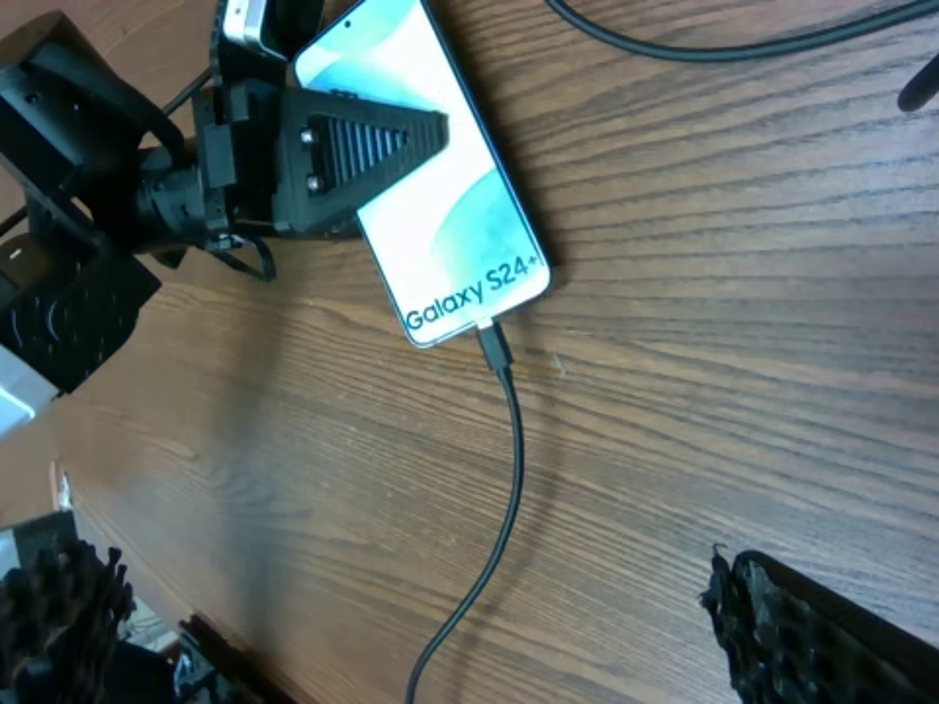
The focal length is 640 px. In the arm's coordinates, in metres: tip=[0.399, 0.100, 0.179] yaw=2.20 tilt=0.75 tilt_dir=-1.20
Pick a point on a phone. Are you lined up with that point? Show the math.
Phone: pixel (448, 231)
Spot straight below the gripper: (778, 351)
Error right in the picture ≈ -0.132 m
Error up in the picture ≈ 0.038 m
Picture right, in the arm's axes = (cos(yaw), sin(yaw)) = (cos(2.20), sin(2.20)) = (-0.589, 0.808)
Picture up, in the arm's axes = (-sin(yaw), cos(yaw)) = (-0.808, -0.589)
Move = error right * picture right + error up * picture up = -0.132 * (-0.589, 0.808) + 0.038 * (-0.808, -0.589) = (0.047, -0.129) m
Goal = tip + move = (0.399, 0.100) + (0.047, -0.129) = (0.446, -0.029) m
Length of the move = sqrt(0.047^2 + (-0.129)^2) = 0.137 m
Lined up (within 0.02 m)? 0.137 >= 0.02, so no
